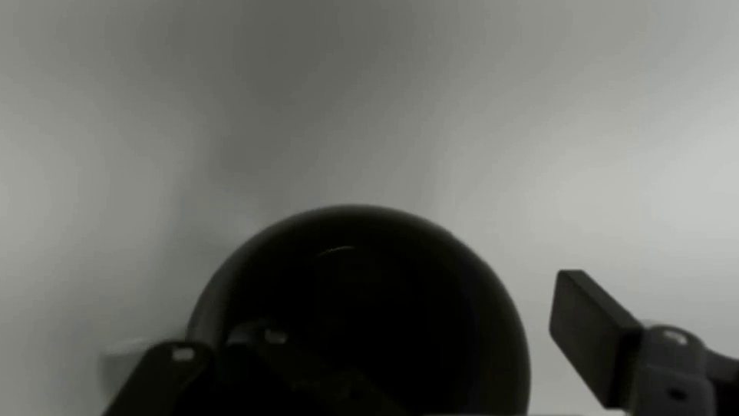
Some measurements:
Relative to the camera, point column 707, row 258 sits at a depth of 27 cm.
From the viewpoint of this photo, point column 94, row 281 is 25 cm away.
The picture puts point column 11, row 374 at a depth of 25 cm.
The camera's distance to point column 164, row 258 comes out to 25 cm.
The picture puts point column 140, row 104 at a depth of 26 cm.
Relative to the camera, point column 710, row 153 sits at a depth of 27 cm.
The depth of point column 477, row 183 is 26 cm.
